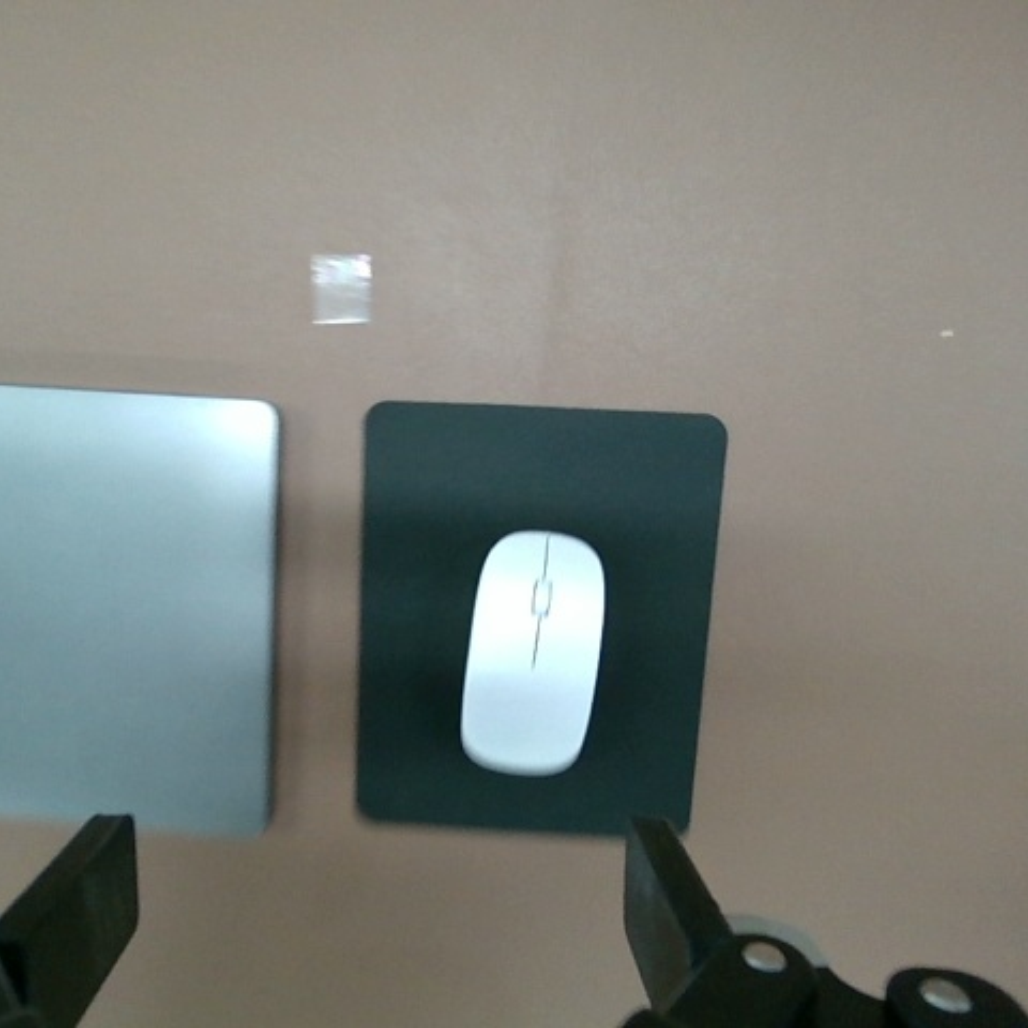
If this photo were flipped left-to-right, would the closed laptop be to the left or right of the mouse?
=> right
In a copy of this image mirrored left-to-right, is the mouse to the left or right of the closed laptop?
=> left
